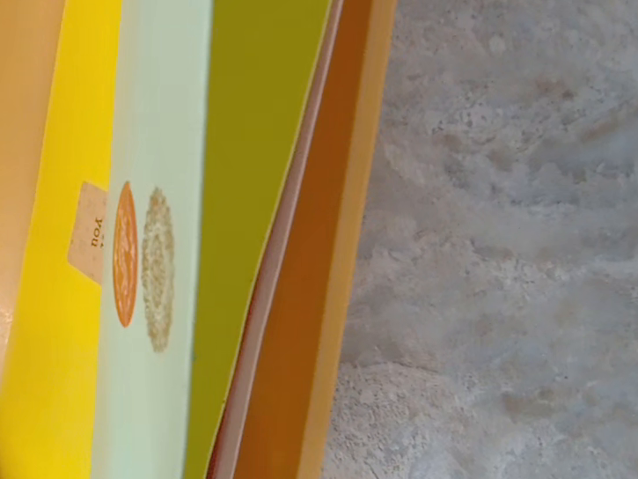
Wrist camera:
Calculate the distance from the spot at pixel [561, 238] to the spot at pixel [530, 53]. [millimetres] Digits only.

59

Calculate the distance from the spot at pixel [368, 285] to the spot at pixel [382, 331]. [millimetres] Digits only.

16

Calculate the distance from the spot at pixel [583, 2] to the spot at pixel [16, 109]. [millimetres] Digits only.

198

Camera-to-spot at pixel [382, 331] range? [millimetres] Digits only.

229

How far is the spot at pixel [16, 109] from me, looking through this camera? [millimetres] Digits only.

205

